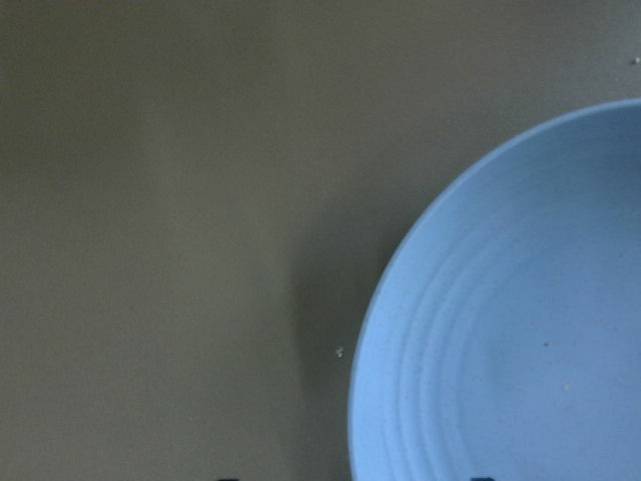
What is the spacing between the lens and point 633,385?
18.4 cm

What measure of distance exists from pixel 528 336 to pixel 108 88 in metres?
0.198

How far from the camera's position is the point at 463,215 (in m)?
0.172

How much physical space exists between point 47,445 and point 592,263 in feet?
0.764

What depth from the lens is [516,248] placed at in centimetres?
18.4

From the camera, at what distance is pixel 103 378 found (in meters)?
0.190

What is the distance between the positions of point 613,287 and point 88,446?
221 mm

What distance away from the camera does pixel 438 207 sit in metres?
0.161

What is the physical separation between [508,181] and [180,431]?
6.37 inches

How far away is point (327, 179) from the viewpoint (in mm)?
191

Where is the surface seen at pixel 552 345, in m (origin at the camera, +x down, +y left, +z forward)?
(0.041, -0.092, 0.185)

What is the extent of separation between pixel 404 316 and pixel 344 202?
0.051 metres

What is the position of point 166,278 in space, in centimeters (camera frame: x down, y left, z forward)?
(1.4, 6.3, 19.1)

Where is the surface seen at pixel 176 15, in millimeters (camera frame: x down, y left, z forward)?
(-94, 60, 193)

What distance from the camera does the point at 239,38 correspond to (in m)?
0.192

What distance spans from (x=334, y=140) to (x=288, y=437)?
12.2 centimetres

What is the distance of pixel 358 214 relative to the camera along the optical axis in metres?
0.190

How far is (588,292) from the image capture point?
0.185 meters
